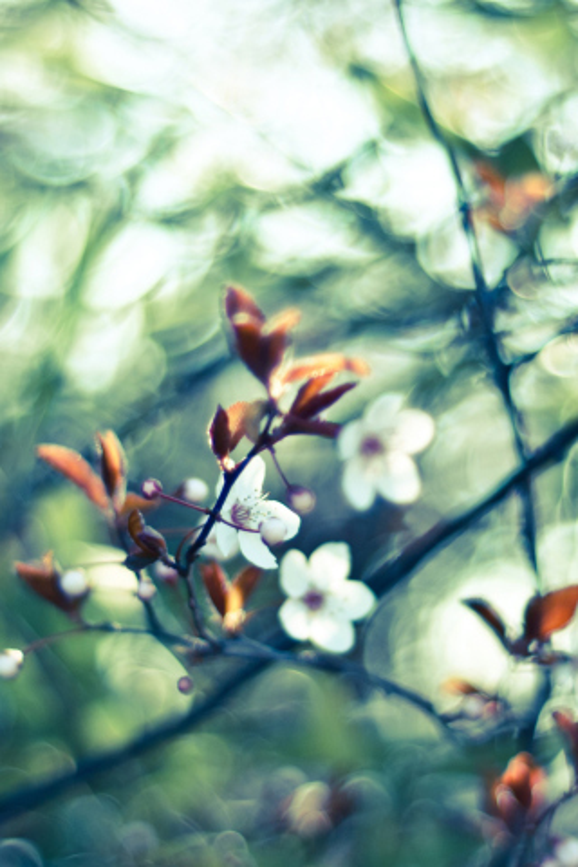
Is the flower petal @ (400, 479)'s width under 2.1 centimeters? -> Yep.
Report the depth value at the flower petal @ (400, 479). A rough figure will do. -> 21 centimeters from the camera.
